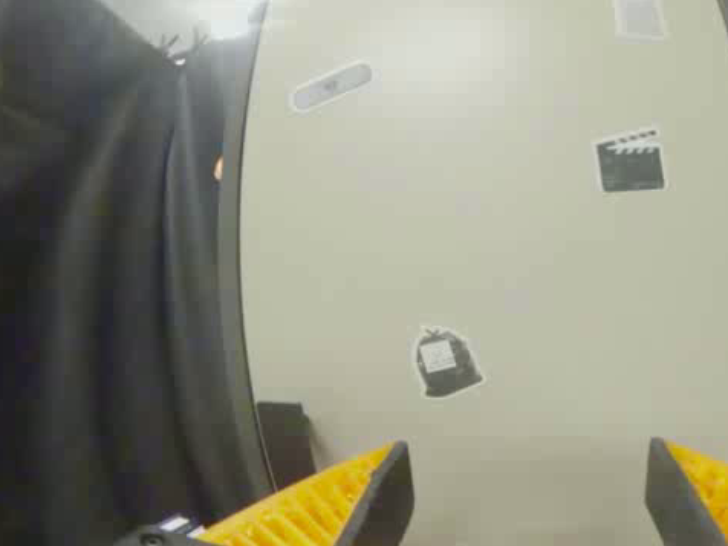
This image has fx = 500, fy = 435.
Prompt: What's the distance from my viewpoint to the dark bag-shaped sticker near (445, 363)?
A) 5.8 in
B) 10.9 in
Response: B) 10.9 in

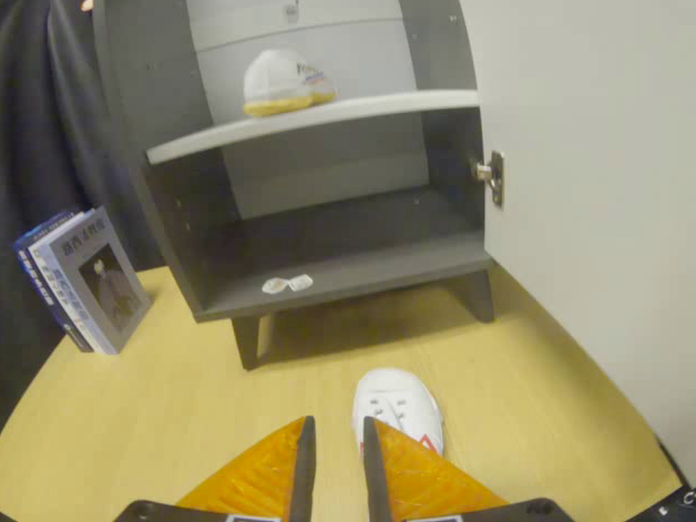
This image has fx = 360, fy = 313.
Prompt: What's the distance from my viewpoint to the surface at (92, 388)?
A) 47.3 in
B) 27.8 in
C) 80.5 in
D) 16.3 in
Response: D) 16.3 in

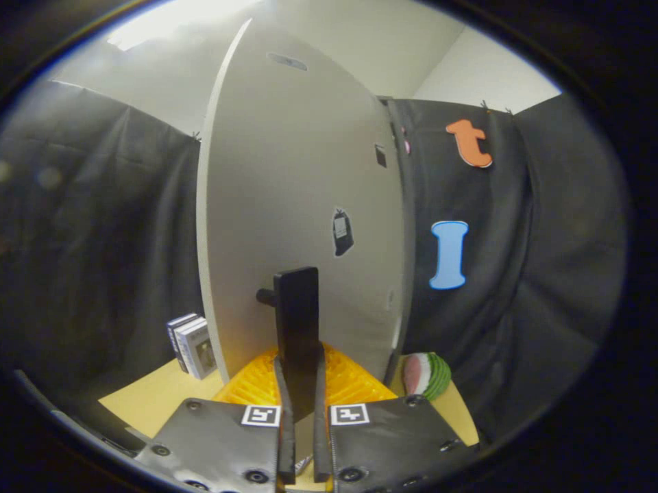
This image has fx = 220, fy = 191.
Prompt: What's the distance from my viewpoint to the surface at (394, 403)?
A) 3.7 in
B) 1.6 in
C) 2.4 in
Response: C) 2.4 in

